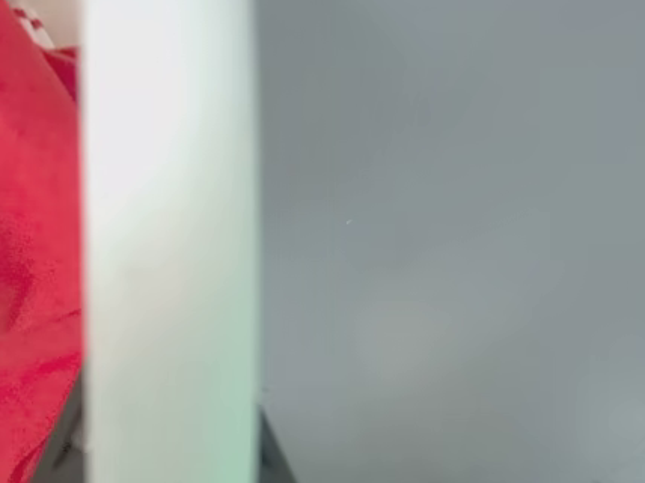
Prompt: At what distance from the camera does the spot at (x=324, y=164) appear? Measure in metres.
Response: 0.441 m or so.

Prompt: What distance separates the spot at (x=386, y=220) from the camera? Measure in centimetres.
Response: It's about 44.6 cm away.

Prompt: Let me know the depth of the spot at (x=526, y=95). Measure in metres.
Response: That's 0.437 m.

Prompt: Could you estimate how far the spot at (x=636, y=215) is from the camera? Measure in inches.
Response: It's 17.4 in away.

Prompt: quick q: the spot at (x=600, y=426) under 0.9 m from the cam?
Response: Yes

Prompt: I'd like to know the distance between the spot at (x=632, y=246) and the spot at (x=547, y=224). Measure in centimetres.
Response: Roughly 4.4 cm.

